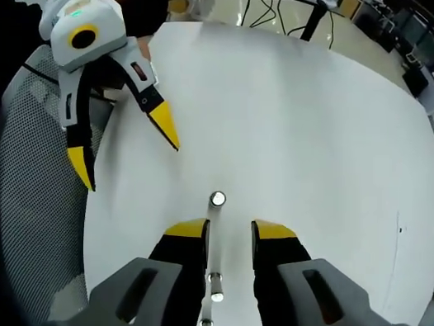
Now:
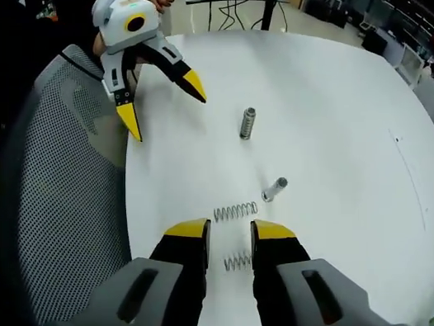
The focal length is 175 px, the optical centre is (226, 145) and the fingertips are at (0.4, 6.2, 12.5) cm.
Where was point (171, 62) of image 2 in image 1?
[138, 87]
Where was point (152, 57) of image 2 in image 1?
[119, 74]
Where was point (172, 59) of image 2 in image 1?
[140, 82]
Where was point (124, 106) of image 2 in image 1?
[74, 149]
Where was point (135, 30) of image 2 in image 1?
[85, 46]
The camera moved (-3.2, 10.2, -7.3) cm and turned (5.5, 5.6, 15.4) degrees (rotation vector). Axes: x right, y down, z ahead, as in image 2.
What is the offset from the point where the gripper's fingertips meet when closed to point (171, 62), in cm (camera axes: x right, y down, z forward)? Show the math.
In image 1: (138, 87)
Lens distortion: too large to triangulate
Depth by eye ≈ 21.2 cm
Right of the camera ≈ -7.6 cm
Down from the camera ≈ -11.3 cm
Offset = (right, down, depth) − fingertips = (-7.6, -11.3, 21.2) − (0.4, 6.2, 12.5) = (-8.0, -17.5, 8.7) cm
Between the fingers? no
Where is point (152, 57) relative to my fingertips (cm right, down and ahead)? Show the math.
In image 1: (119, 74)
Lens distortion: too large to triangulate
Depth by eye ≈ 21.8 cm
Right of the camera ≈ -11.0 cm
Down from the camera ≈ -13.0 cm
Offset = (right, down, depth) − fingertips = (-11.0, -13.0, 21.8) − (0.4, 6.2, 12.5) = (-11.4, -19.2, 9.3) cm
Between the fingers? no
